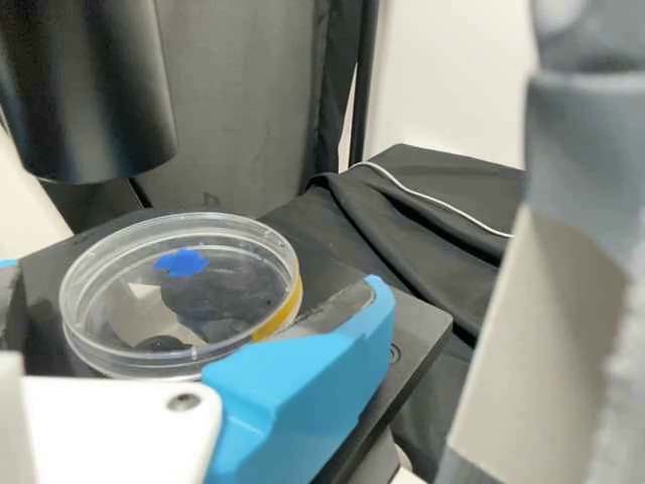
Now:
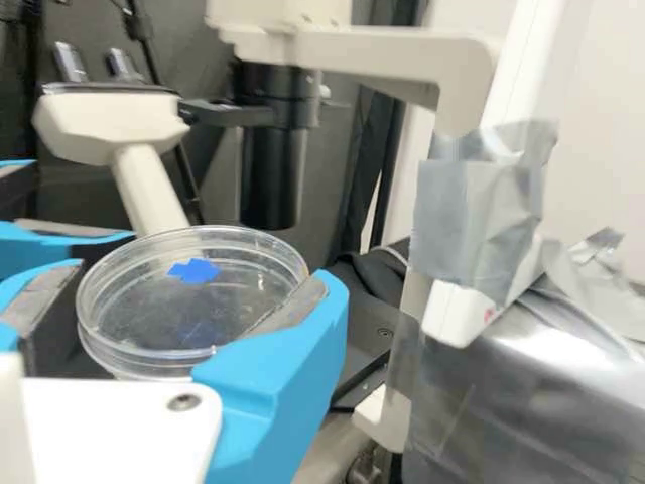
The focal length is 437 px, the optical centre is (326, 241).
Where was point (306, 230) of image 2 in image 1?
[271, 153]
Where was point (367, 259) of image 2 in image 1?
[346, 180]
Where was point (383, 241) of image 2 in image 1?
[365, 152]
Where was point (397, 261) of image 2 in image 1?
[383, 178]
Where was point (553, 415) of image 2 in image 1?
out of view
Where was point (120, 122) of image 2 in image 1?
out of view
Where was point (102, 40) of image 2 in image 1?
out of view
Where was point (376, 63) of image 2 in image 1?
out of view
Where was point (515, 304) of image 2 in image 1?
out of view
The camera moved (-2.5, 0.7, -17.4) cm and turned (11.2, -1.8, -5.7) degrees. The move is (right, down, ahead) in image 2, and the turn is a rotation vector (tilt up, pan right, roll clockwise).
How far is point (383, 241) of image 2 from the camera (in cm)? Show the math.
Same point in image 1: (365, 152)
Lens distortion: small
Corrected for the turn = (365, 152) rotated by (-11.2, 1.8, 5.7) degrees = (382, 243)
Shift in y = 243 - 241 = 2 px, too small to triangulate
Depth ~ 120.3 cm
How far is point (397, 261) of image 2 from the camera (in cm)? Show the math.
Same point in image 1: (383, 178)
Lens distortion: small
Corrected for the turn = (383, 178) rotated by (-11.2, 1.8, 5.7) degrees = (398, 270)
Shift in y = 270 - 261 = 9 px, too small to triangulate
Depth ~ 87.8 cm
